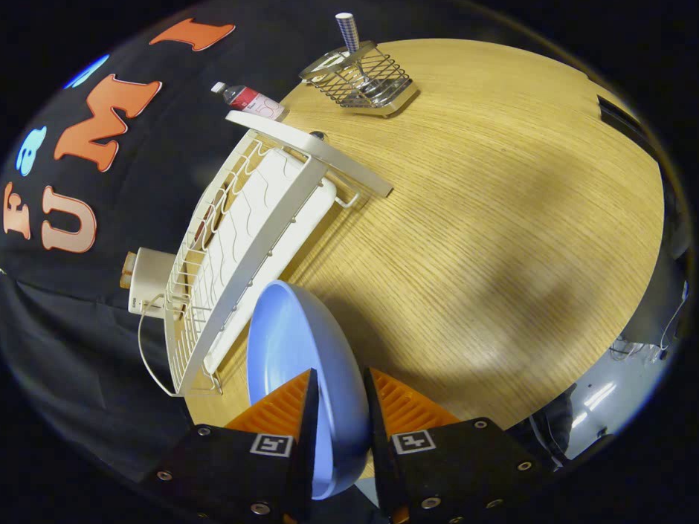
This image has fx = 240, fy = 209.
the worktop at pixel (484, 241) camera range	13.6 centimeters
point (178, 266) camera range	36.5 centimeters
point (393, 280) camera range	16.9 centimeters
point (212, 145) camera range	55.5 centimeters
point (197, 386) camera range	35.5 centimeters
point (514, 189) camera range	12.9 centimeters
